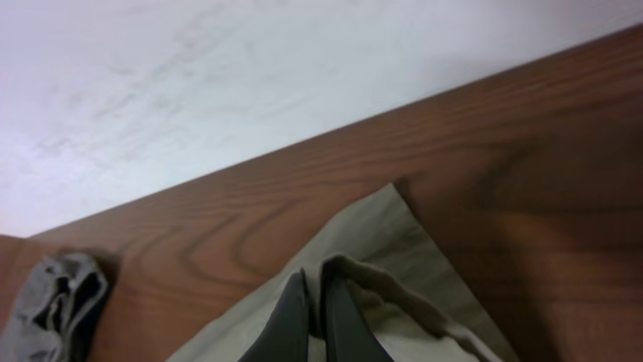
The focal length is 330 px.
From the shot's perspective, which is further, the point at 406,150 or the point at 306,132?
the point at 306,132

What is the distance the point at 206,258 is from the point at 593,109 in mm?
361

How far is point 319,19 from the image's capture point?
0.20 meters

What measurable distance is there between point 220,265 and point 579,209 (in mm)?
309

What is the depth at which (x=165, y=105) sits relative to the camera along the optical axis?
0.29 m

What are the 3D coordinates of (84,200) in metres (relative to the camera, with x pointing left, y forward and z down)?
(0.384, 0.531, 0.035)

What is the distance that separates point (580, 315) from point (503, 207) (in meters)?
0.07

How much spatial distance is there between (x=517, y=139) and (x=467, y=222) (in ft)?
0.21

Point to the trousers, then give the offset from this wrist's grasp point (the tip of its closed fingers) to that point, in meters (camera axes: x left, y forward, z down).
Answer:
[402, 252], offset (-0.059, 0.134, 0.017)

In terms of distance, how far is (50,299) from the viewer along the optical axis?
1.545 feet

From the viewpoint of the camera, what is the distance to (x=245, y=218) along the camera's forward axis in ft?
1.14

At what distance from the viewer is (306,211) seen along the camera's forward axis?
30.1 cm

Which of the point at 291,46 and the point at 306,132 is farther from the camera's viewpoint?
the point at 306,132

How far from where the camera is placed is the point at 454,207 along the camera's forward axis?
22.4 cm

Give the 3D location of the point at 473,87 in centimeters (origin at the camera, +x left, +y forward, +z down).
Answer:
(-11.8, 24.7, -7.0)

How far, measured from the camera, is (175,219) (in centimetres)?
42.9

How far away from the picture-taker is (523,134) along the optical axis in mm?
214

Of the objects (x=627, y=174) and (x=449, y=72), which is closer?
(x=627, y=174)
